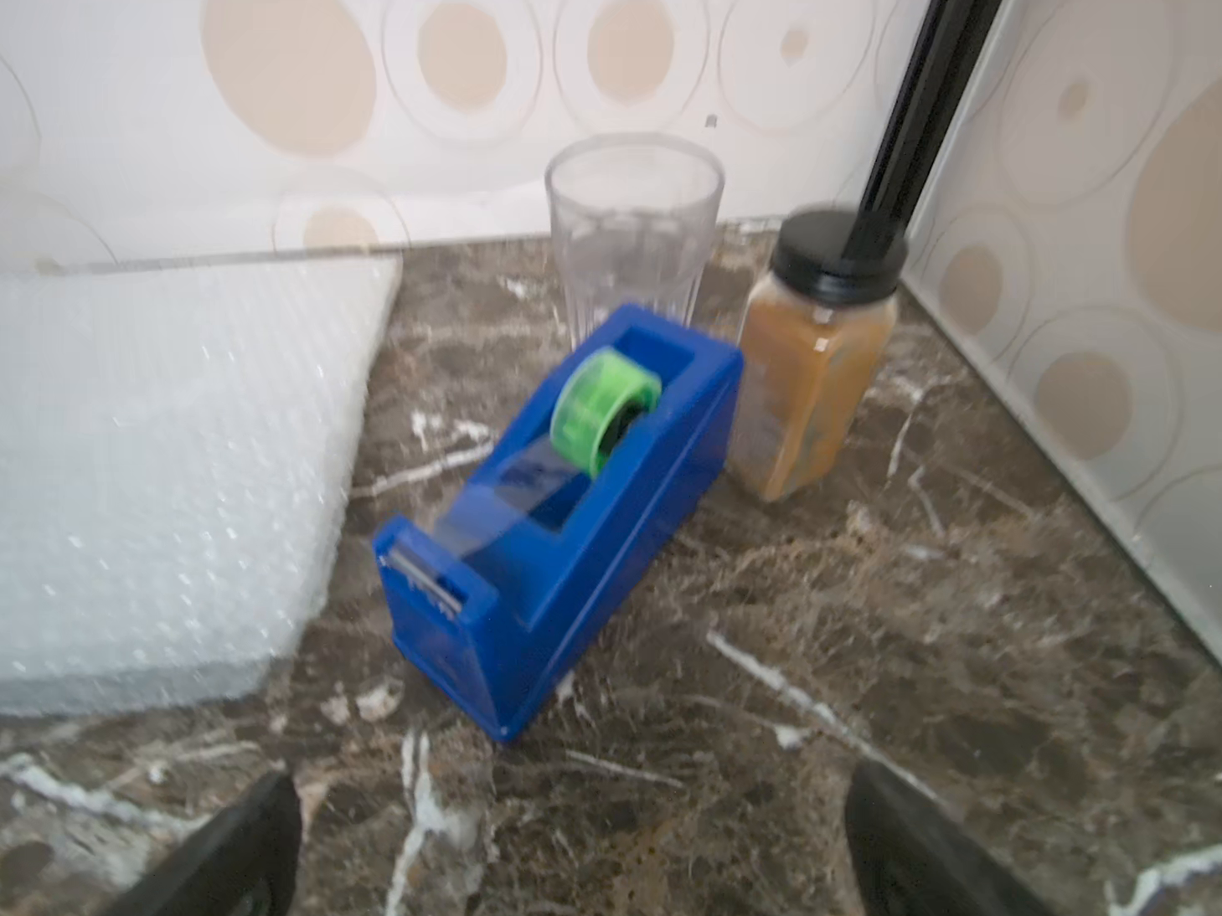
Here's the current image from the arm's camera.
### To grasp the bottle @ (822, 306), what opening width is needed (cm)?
~5.1 cm

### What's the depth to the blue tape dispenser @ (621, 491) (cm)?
~18.2 cm

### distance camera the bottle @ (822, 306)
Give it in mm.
~194 mm

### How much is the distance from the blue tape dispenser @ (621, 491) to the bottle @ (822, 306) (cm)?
~9.2 cm

